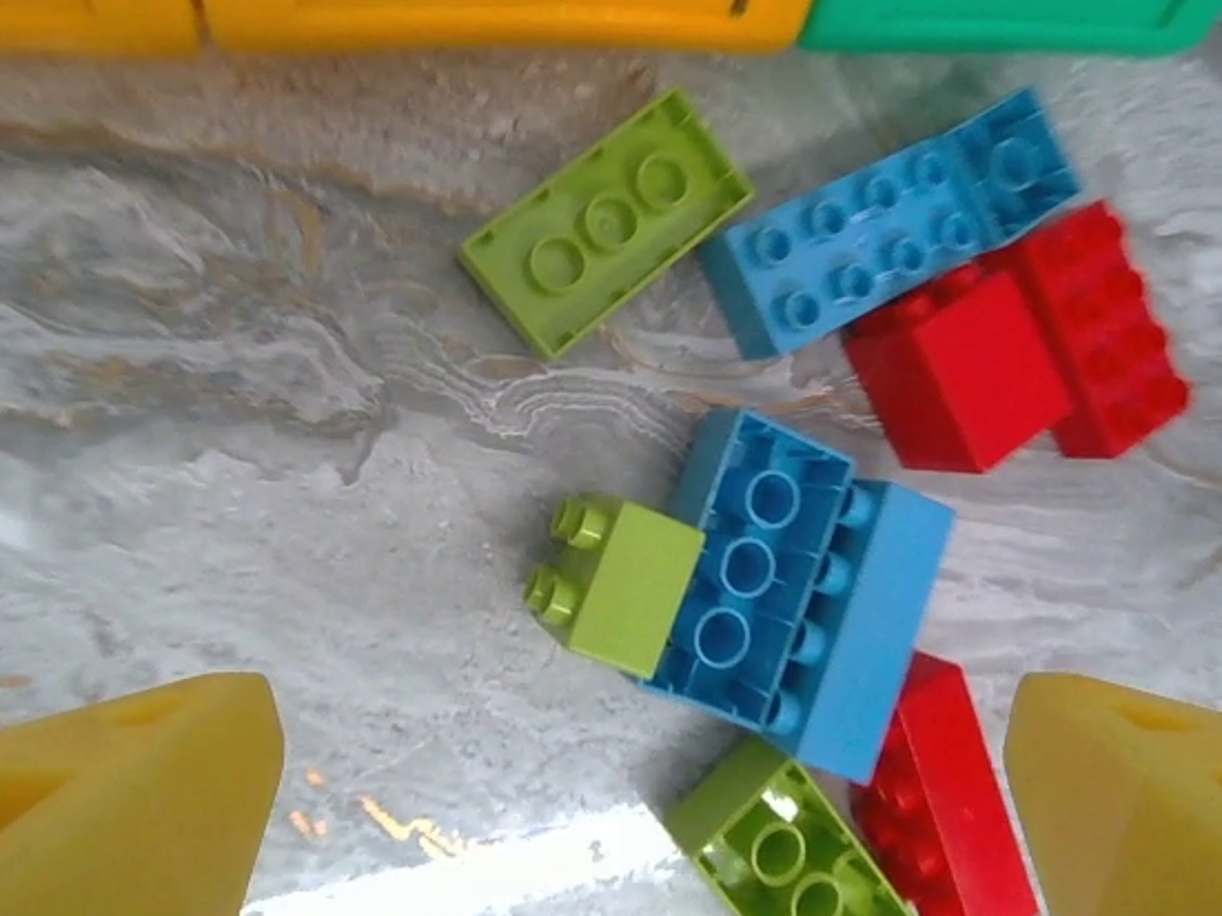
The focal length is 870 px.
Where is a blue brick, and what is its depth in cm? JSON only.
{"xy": [792, 273], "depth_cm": 20.1}
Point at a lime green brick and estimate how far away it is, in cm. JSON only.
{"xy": [759, 828], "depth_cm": 19.0}
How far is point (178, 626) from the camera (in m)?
0.175
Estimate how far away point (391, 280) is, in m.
0.191
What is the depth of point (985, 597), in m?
0.236
